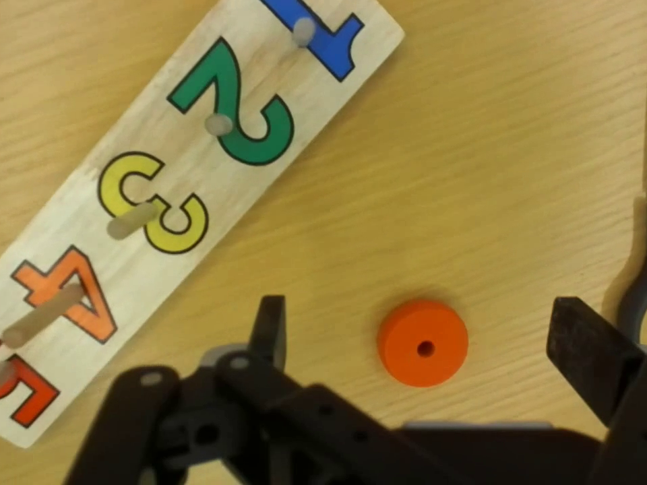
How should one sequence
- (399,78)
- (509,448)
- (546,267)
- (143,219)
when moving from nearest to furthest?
(509,448), (143,219), (399,78), (546,267)

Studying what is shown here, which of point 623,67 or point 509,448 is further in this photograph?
point 623,67

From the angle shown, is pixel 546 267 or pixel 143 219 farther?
pixel 546 267

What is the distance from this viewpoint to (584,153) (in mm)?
199

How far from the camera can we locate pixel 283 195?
0.19 m

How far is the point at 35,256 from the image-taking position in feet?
0.58

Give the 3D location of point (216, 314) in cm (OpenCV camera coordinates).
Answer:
(-4.4, 2.9, 20.2)

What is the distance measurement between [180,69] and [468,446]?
0.14 meters

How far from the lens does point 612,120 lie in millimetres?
196

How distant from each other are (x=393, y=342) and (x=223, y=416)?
0.332 ft

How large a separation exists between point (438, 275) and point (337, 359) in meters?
0.06

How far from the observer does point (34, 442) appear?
0.640 feet

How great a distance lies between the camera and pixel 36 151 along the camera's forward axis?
0.18 metres

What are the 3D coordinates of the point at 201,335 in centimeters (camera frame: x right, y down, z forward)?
(-5.0, 3.8, 20.3)

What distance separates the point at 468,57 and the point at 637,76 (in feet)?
0.23

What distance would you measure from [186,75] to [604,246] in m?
0.18

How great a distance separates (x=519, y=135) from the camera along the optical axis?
0.639 feet

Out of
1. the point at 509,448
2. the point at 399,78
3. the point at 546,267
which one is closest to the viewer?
the point at 509,448

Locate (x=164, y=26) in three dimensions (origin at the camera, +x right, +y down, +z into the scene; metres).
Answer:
(-0.056, -0.076, 0.175)

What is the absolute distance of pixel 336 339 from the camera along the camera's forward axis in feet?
0.69

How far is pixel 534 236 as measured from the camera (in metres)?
0.20

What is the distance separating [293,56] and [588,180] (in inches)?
5.07

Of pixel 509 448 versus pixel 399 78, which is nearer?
pixel 509 448
